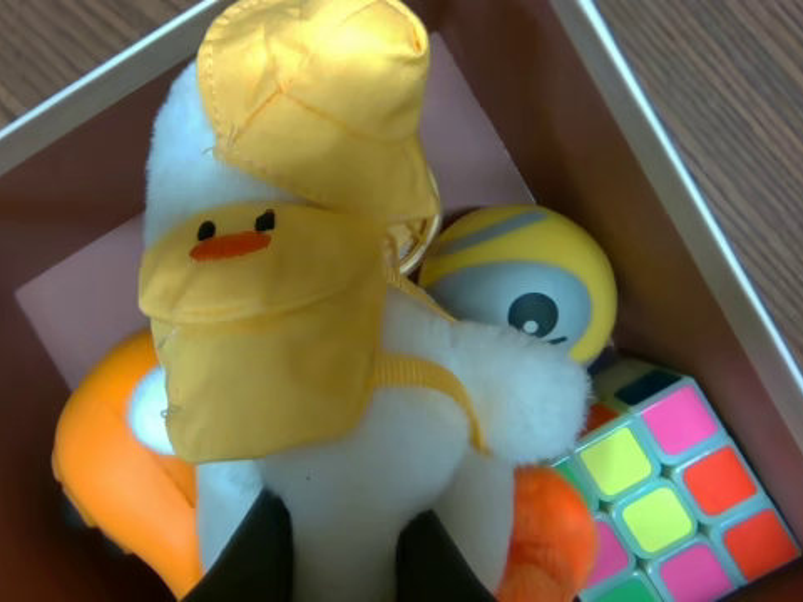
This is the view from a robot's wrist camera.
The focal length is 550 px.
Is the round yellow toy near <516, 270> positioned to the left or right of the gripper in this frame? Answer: right
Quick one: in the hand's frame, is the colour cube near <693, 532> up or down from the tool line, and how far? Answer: 4.4 centimeters down
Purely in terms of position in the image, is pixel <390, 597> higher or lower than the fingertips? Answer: lower
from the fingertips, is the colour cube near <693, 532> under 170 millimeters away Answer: yes
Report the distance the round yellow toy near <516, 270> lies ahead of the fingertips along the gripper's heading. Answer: 6.3 centimeters
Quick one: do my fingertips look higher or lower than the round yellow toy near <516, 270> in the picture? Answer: lower
